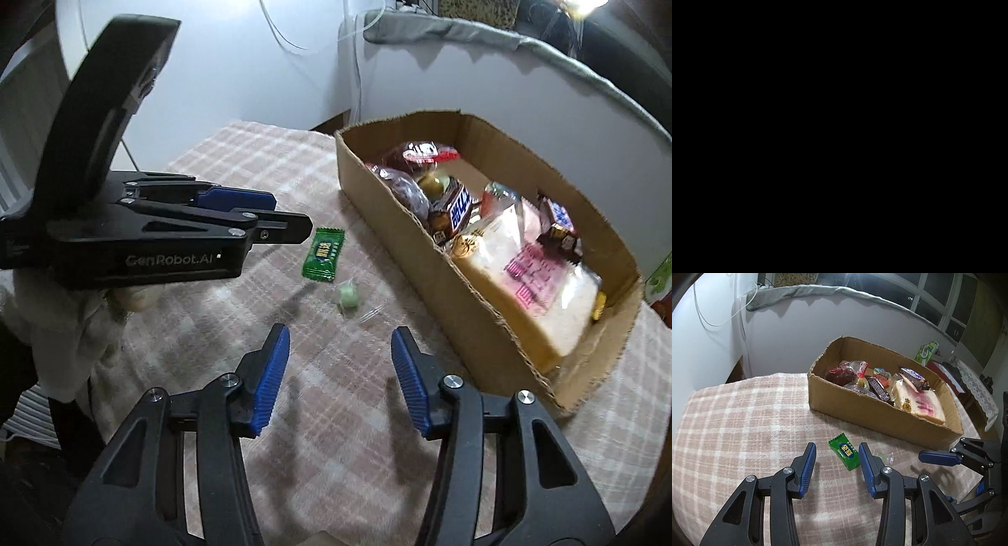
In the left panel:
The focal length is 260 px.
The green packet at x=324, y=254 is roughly 2 centimeters across.
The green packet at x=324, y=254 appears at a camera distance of 20 centimeters.
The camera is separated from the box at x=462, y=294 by 12 centimeters.
